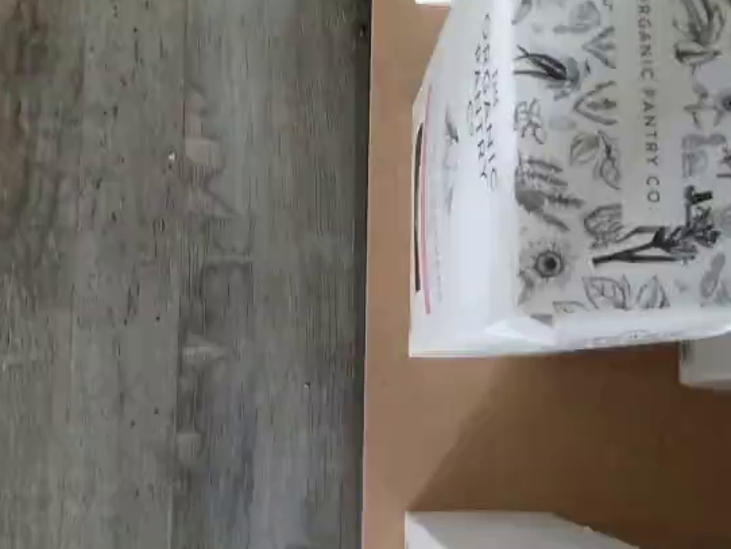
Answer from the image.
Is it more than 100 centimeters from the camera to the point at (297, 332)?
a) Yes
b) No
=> b)
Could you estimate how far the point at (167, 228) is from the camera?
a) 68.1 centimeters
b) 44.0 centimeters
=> b)
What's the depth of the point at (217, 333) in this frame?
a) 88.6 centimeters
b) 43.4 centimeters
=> b)
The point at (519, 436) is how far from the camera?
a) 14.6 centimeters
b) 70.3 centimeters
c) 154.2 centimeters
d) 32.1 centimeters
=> d)
